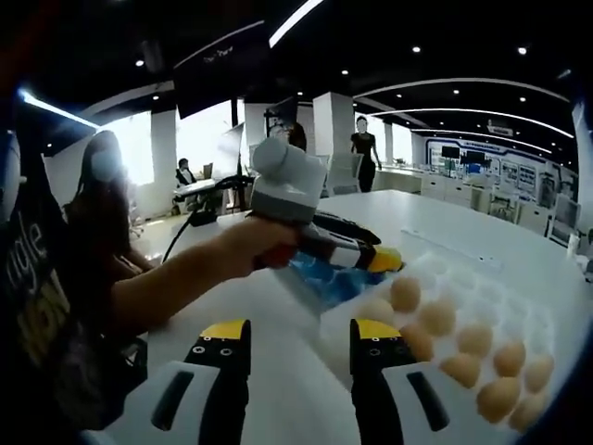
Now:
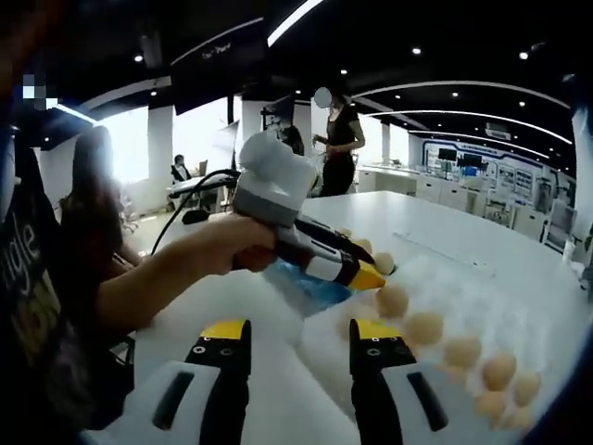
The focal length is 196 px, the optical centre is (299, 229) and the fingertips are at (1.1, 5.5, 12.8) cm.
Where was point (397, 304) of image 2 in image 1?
[409, 297]
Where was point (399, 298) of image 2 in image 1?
[411, 292]
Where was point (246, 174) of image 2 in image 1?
[260, 178]
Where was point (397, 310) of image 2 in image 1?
[410, 303]
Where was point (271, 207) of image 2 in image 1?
[291, 206]
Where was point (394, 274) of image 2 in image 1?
[403, 270]
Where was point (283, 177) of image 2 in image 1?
[299, 179]
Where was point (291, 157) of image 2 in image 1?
[305, 160]
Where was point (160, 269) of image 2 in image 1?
[176, 270]
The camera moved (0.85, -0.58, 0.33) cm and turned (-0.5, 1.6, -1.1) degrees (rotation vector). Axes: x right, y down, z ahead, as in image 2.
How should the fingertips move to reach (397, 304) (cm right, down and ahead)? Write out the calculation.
Same point in image 1: (409, 297)
Lens distortion: too large to triangulate
Estimated depth ≈ 17.0 cm
Right of the camera ≈ 9.8 cm
Down from the camera ≈ 7.6 cm
From the fingertips = (right, down, depth) − fingertips = (9.8, 7.6, 17.0) − (1.1, 5.5, 12.8) = (8.7, 2.1, 4.2) cm
Is that point where the fingertips would close? no
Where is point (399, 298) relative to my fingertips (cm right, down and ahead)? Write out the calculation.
Same point in image 1: (411, 292)
Lens distortion: too large to triangulate
Estimated depth ≈ 17.1 cm
Right of the camera ≈ 10.1 cm
Down from the camera ≈ 7.0 cm
From the fingertips = (right, down, depth) − fingertips = (10.1, 7.0, 17.1) − (1.1, 5.5, 12.8) = (9.0, 1.5, 4.3) cm
Is that point where the fingertips would close? no
